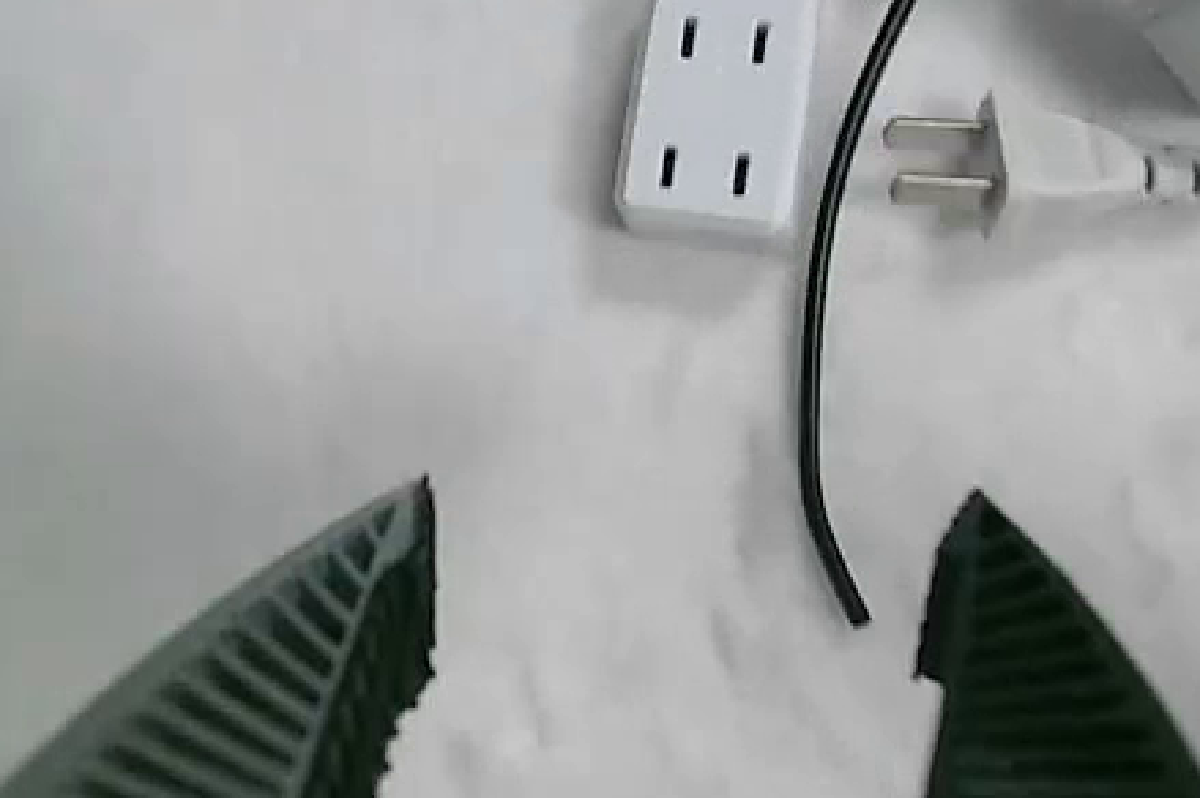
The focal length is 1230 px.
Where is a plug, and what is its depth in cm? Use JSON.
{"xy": [725, 72], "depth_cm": 20.2}
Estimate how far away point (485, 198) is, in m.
0.229
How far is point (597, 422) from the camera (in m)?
0.219
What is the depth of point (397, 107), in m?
0.236
